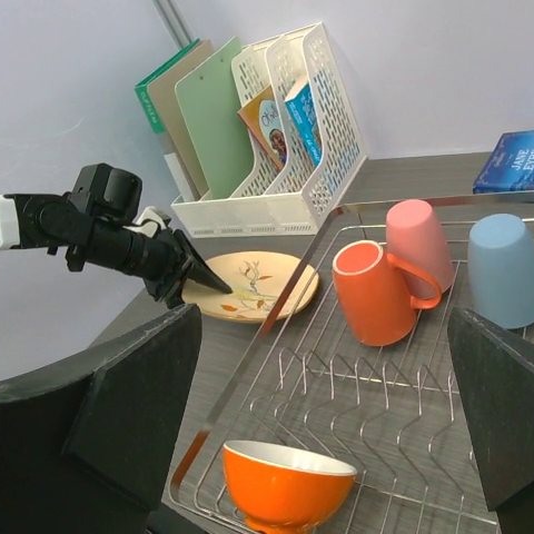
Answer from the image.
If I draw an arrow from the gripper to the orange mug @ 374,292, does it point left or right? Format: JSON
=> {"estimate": "right"}
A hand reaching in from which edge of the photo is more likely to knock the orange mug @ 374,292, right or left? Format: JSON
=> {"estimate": "right"}
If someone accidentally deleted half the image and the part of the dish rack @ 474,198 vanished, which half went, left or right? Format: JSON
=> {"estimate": "right"}
